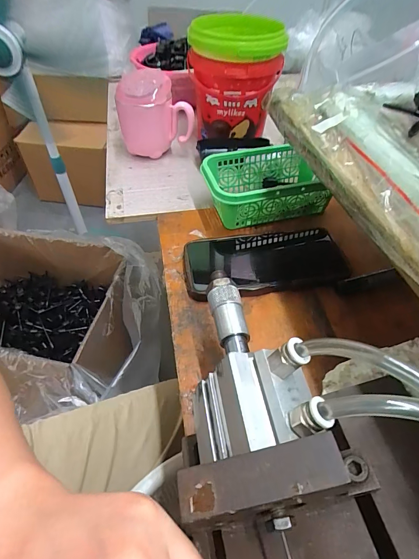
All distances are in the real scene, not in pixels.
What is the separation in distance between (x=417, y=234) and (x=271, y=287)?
163mm

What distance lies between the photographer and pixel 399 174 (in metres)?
0.201

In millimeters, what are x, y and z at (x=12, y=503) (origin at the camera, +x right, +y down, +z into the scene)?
(-83, 94, 137)

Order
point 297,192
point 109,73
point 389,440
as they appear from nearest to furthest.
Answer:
point 389,440 → point 297,192 → point 109,73

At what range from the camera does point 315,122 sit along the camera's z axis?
0.275 metres

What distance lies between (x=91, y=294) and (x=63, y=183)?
52.0 cm

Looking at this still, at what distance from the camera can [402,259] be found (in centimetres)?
17.4

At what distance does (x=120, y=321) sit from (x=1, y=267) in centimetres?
45.1

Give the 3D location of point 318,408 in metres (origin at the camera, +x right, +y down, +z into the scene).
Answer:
(0.050, 0.059, 0.150)

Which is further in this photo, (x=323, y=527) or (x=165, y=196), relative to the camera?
(x=165, y=196)

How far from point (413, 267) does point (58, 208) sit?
5.515ft

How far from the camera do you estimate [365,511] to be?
0.175m

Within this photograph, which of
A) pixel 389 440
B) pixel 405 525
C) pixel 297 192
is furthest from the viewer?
pixel 297 192

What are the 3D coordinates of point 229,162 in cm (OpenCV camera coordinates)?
(2.5, -14.5, 41.0)

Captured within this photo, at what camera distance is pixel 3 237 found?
0.804 m

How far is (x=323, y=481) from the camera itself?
5.06 inches

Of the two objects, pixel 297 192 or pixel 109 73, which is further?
pixel 109 73

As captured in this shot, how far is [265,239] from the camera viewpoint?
411mm

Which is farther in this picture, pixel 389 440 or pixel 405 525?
pixel 389 440

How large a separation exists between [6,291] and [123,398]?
1.995ft

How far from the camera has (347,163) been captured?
232 millimetres

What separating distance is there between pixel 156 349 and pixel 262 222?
0.359 meters

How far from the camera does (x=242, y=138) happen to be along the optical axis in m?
0.506
